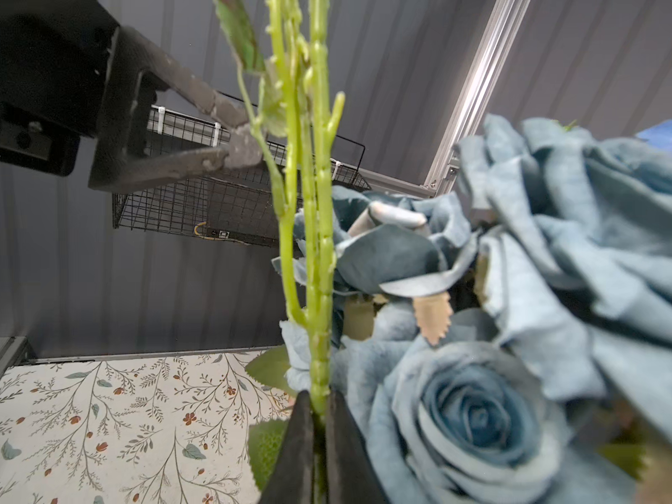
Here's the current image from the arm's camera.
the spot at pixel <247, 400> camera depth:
48cm.
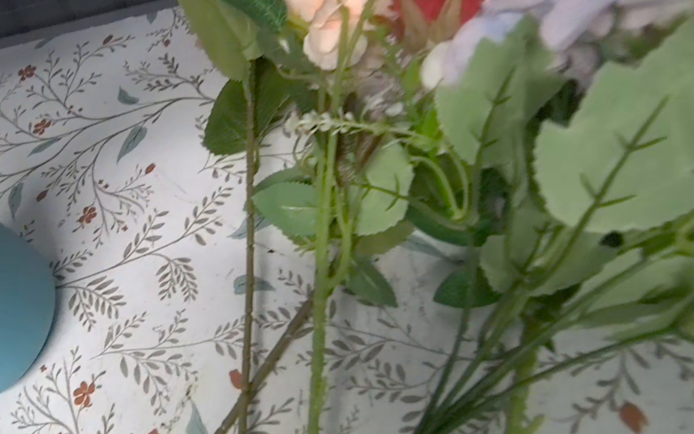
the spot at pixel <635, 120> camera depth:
18cm.
